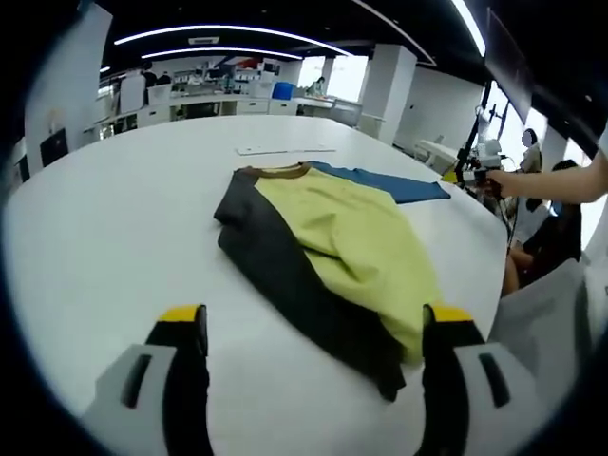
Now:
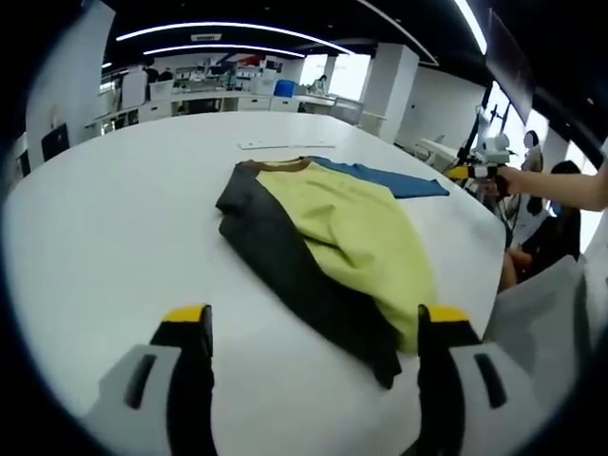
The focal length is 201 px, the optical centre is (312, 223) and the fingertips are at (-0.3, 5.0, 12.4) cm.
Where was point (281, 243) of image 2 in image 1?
[281, 256]
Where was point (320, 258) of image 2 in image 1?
[322, 271]
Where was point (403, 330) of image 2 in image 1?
[407, 344]
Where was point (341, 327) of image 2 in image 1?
[345, 342]
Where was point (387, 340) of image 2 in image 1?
[391, 355]
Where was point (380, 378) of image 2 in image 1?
[383, 392]
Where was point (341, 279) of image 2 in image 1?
[344, 294]
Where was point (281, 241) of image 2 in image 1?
[281, 254]
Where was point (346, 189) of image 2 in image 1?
[347, 196]
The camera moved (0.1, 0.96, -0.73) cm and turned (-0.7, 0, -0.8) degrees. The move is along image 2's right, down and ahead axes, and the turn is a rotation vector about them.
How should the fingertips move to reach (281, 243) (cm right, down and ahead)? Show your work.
In image 1: (281, 256)
Lens distortion: small
Corrected for the turn = (281, 256) rotated by (0.7, 0, 0.8) degrees = (281, 253)
Parallax in y = 253 − 243 = 10 px
Pixels from centre = 253 − 223 = 30 px
Depth = (focal length × move down − pixels from centre × move ahead) ÷ parallax = (201 × 0.96 − 30 × (-0.73)) ÷ 10 = (192.96 − (-21.9)) ÷ 10 = 214.86 ÷ 10 = 21.5 cm
Right of the camera = (x − centre x) × depth ÷ focal length = (281 − 312) × 21.5 ÷ 201 = -3.3 cm
Down from the camera = (y − centre y) × depth ÷ focal length = (243 − 223) × 21.5 ÷ 201 = 2.1 cm
Offset = (right, down, depth) − fingertips = (-3.3, 2.1, 21.5) − (-0.3, 5.0, 12.4) = (-3.0, -2.9, 9.1) cm
Between the fingers? no
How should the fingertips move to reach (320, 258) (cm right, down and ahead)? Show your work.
In image 1: (322, 271)
Lens distortion: small
Corrected for the turn = (322, 271) rotated by (0.7, 0, 0.8) degrees = (321, 269)
Parallax in y = 269 − 258 = 11 px
Pixels from centre = 269 − 223 = 46 px
Depth = (focal length × move down − pixels from centre × move ahead) ÷ parallax = (201 × 0.96 − 46 × (-0.73)) ÷ 11 = (192.96 − (-33.58)) ÷ 11 = 226.54 ÷ 11 = 20.6 cm
Right of the camera = (x − centre x) × depth ÷ focal length = (320 − 312) × 20.6 ÷ 201 = 0.8 cm
Down from the camera = (y − centre y) × depth ÷ focal length = (258 − 223) × 20.6 ÷ 201 = 3.6 cm
Offset = (right, down, depth) − fingertips = (0.8, 3.6, 20.6) − (-0.3, 5.0, 12.4) = (1.1, -1.4, 8.2) cm
Between the fingers? no
